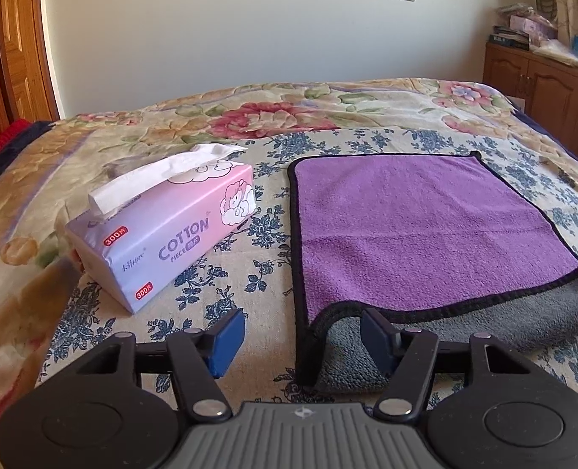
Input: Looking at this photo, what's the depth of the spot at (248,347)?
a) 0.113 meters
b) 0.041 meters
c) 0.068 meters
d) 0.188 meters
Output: d
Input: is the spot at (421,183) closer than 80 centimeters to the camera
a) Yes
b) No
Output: a
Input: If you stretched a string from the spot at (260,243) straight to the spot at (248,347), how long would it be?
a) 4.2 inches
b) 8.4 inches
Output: a
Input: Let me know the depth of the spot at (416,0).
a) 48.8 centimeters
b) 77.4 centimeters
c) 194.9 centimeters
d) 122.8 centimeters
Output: d
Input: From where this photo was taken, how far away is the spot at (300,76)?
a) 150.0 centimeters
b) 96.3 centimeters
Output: a
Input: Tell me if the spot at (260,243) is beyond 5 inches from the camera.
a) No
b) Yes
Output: b
